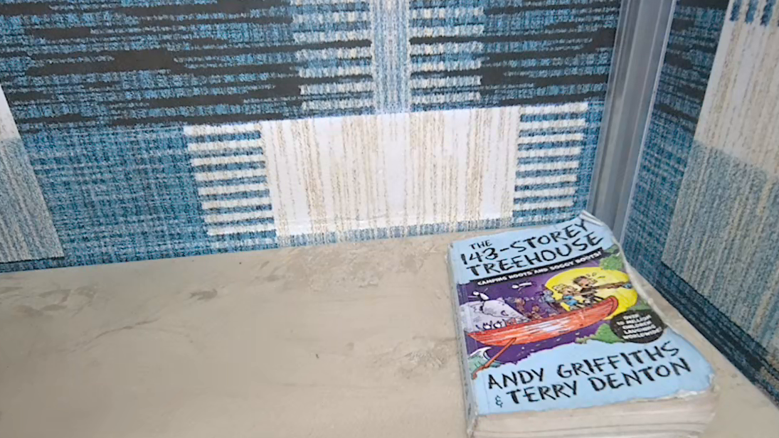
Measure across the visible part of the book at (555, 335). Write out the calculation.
Real span ≈ 12.7 cm
Opposite edges: (460, 346), (664, 323)
Span in pixels = √((664 − 460)² + (346 − 323)²) = 205 px
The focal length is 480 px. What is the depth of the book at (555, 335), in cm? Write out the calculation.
Depth = focal length × real span ÷ span in pixels = 480 × 12.7 ÷ 205 = 29.7 cm
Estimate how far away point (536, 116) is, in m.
0.484
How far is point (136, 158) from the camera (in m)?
0.454
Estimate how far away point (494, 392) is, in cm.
27.2
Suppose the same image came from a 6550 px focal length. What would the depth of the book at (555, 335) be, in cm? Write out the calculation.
Depth = focal length × real span ÷ span in pixels = 6550 × 12.7 ÷ 205 = 405.8 cm
